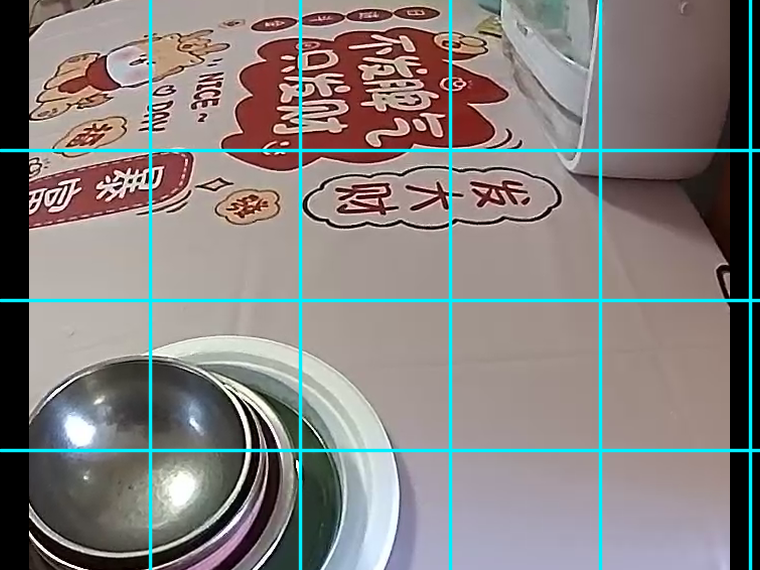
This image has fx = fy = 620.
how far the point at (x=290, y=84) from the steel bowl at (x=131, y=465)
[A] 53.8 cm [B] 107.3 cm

A

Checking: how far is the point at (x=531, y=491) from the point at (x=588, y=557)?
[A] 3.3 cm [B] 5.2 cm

B

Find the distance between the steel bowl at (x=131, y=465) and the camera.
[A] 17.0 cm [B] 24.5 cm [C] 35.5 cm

B

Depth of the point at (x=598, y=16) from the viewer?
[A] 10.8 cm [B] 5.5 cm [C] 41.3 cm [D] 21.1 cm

C

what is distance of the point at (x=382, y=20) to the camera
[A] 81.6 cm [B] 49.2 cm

A

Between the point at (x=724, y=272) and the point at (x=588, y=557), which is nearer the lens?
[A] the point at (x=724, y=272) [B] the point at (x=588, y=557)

B

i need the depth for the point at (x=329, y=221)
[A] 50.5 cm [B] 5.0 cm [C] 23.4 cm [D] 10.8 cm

A

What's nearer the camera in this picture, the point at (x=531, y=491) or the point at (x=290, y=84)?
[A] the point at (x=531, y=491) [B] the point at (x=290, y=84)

A

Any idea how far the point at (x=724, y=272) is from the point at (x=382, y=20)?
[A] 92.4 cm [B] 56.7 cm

B

